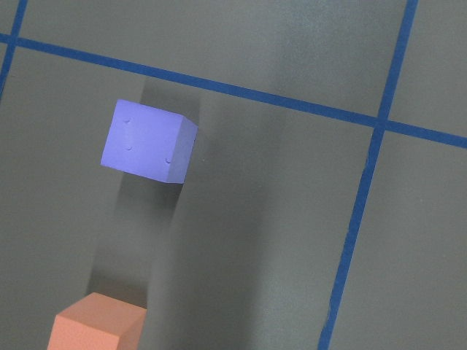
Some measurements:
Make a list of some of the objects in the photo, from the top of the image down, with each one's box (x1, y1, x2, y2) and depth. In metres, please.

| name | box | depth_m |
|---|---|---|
| purple cube | [101, 100, 198, 184] | 0.288 |
| orange cube | [47, 293, 147, 350] | 0.298 |

